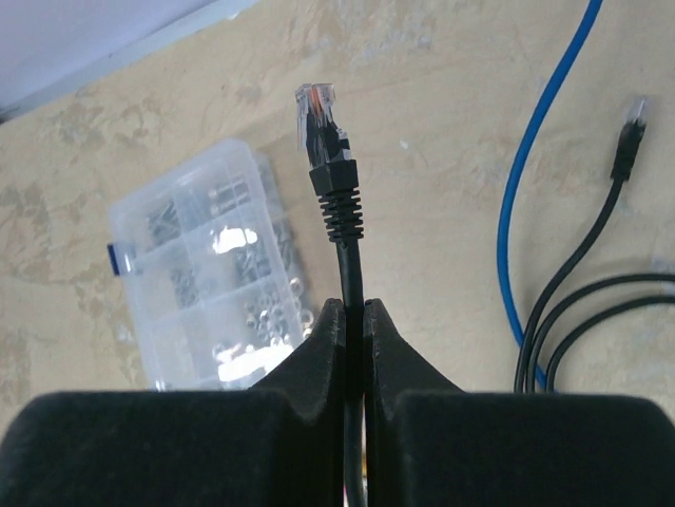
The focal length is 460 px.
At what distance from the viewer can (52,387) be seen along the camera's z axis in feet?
1.504

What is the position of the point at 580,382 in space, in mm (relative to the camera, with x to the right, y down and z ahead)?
(141, 75, 255)

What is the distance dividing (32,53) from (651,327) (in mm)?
543

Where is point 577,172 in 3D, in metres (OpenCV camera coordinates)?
(0.140, -0.047, 0.259)

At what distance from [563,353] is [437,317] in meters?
0.078

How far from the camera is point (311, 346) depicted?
101mm

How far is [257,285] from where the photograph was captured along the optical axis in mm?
308

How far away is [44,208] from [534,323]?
464 millimetres

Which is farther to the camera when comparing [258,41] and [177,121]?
[177,121]

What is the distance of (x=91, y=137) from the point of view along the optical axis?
1.445ft

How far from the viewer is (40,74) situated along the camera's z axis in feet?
1.532

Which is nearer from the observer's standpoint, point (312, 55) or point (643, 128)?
point (643, 128)

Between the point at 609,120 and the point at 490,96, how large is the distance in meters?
0.069

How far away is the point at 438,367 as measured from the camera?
0.292m

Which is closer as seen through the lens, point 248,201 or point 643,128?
point 643,128

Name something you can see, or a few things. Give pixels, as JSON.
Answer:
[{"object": "black cable", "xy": [352, 269]}]

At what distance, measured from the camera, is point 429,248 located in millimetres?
297

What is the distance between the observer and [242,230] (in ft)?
1.029
